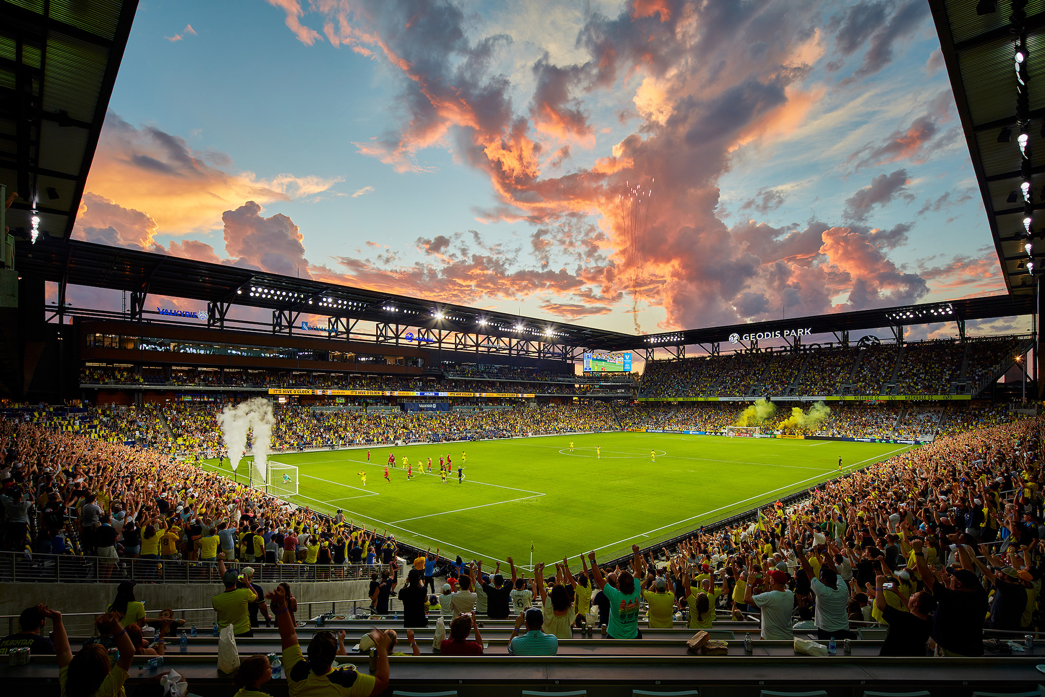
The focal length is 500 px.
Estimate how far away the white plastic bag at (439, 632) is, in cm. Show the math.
Endpoints: (442, 615), (437, 652)
Physical size: about 34.3 cm
Size in the image = sqrt((442 - 437)^2 + (652 - 615)^2) = 37 px
Depth = focal length * physical size / size in the image = 500 * 34.3 / 37 = 463.5 cm
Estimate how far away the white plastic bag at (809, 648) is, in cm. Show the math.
Endpoints: (793, 644), (827, 650)
Physical size: about 31.0 cm
Size in the image = sqrt((827 - 793)^2 + (650 - 644)^2) = 35 px
Depth = focal length * physical size / size in the image = 500 * 31.0 / 35 = 442.9 cm
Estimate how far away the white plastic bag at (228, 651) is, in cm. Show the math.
Endpoints: (229, 624), (229, 673)
Physical size: about 39.3 cm
Size in the image = 673 - 624 = 49 px
Depth = focal length * physical size / size in the image = 500 * 39.3 / 49 = 401.0 cm
